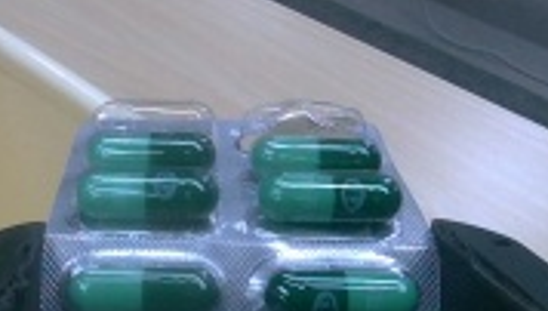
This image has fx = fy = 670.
> Camera distance of pixel <201, 78>? No need to be exact. Don't use digits.
Four hundred forty-five millimetres
> what depth is pixel <63, 47> at
No need to be exact. Don't use digits.
Four hundred forty-nine millimetres
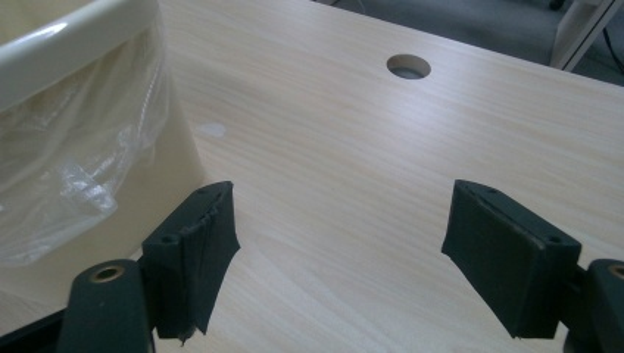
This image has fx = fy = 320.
> Camera distance of pixel <359, 240>? No need to be exact. Don't use digits.
Two hundred thirty-three millimetres
> what depth is pixel <481, 265> at
No need to be exact. Don't use digits.
Eighty-two millimetres
